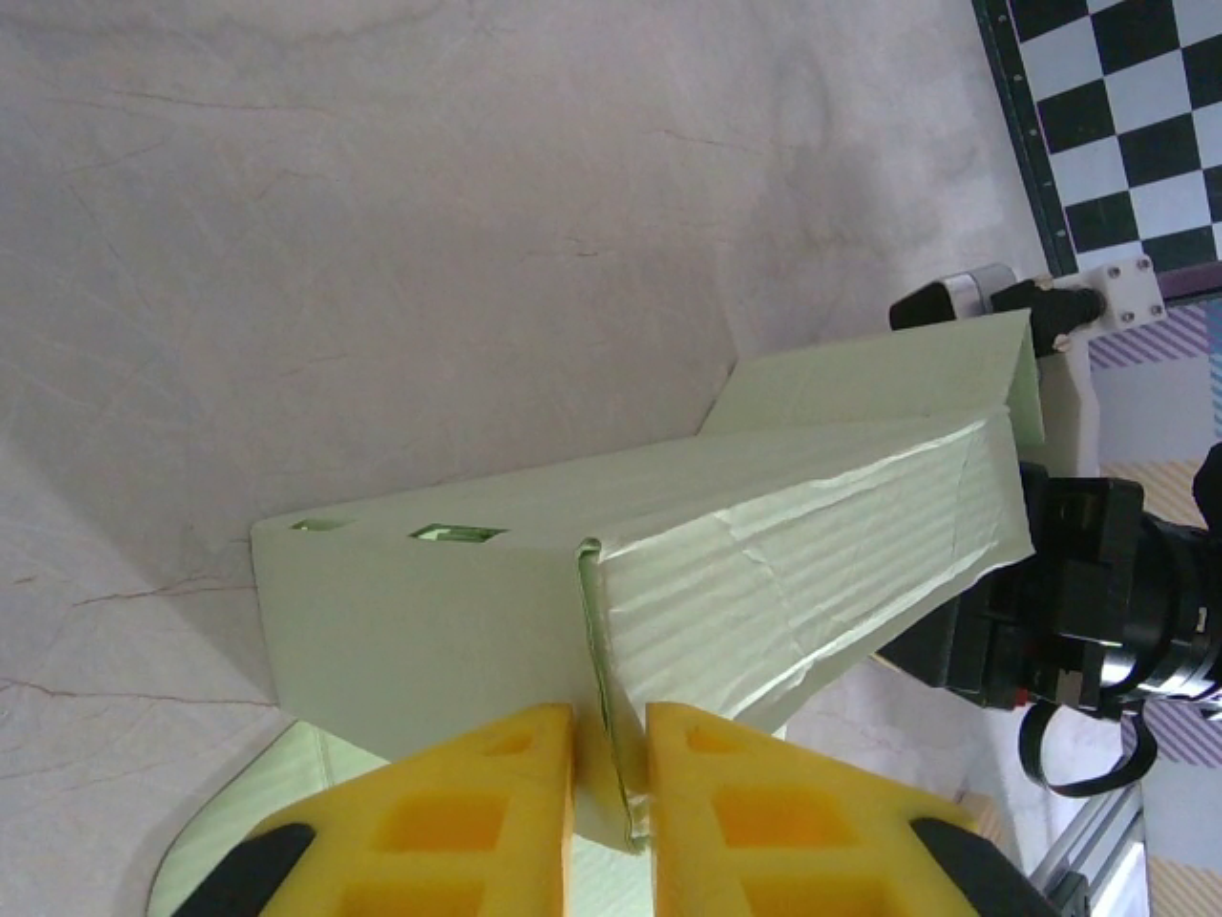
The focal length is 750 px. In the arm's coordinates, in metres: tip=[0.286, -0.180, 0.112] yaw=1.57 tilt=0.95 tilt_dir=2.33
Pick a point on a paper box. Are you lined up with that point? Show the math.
Paper box: at (711, 572)
Spot straight below the gripper: (442, 709)
Gap right in the image ≈ 0.017 m
Gap up in the image ≈ 0.021 m
Image right, in the arm's axes = (cos(yaw), sin(yaw)) = (cos(1.57), sin(1.57)) = (0.001, 1.000)
Image up, in the arm's axes = (-sin(yaw), cos(yaw)) = (-1.000, 0.001)
Move = gap right × image right + gap up × image up = 0.017 × (0.001, 1.000) + 0.021 × (-1.000, 0.001) = (-0.021, 0.017) m
Target = tip + move = (0.286, -0.180) + (-0.021, 0.017) = (0.265, -0.163) m
Distance to move = √((-0.021)² + 0.017²) = 0.027 m
Lined up (within 0.02 m)? 0.027 ≥ 0.02, so no
